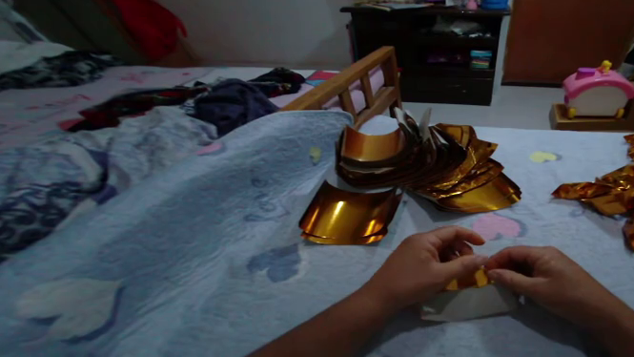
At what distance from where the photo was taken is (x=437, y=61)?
5.858 ft

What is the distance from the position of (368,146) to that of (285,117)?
203 millimetres

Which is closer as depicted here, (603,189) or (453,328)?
(453,328)

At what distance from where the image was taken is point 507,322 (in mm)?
254

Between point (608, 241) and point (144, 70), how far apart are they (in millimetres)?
1878

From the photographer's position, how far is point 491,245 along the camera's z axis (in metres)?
0.33

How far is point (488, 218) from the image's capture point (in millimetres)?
371

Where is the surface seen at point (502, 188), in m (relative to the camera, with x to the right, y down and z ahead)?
(0.257, 0.020, 0.374)

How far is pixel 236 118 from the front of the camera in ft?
2.18

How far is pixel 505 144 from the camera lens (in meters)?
0.53

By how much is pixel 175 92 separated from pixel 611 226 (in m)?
1.23

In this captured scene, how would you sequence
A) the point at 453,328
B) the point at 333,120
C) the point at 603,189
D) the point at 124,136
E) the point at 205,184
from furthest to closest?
1. the point at 333,120
2. the point at 124,136
3. the point at 205,184
4. the point at 603,189
5. the point at 453,328

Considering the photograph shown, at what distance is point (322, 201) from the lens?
1.511 feet

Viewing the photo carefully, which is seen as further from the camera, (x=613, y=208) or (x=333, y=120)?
(x=333, y=120)

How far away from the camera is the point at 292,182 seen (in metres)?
0.66

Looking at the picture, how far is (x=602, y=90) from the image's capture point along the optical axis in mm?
745

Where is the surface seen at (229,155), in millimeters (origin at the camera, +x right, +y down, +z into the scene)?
(-114, -45, 528)

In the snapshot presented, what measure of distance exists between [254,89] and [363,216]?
18.35 inches

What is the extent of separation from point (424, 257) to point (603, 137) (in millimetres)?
537

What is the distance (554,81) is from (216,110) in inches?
90.91

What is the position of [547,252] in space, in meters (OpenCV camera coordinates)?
(0.211, 0.099, 0.230)

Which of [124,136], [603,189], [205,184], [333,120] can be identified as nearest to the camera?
[603,189]
